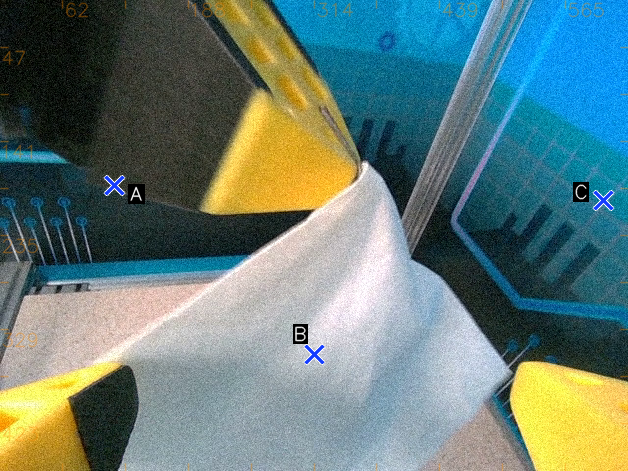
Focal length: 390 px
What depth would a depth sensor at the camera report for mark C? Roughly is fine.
48 centimetres
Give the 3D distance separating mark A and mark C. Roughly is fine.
57 centimetres
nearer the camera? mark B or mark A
mark A
